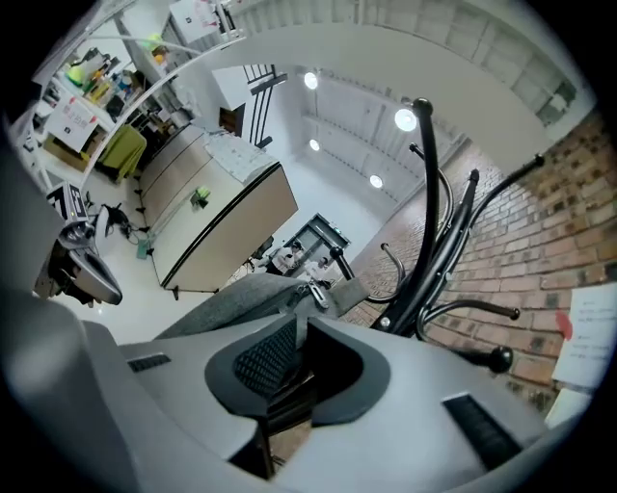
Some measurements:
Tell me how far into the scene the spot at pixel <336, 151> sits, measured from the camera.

That's 192.3 in.

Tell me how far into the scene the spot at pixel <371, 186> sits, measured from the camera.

That's 196.1 in.

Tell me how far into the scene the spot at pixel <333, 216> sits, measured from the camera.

That's 194.2 in.

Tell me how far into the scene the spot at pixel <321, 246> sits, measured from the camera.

That's 194.6 in.

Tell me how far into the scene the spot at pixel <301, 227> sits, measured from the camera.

That's 195.3 in.

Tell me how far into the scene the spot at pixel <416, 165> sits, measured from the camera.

That's 125.0 in.

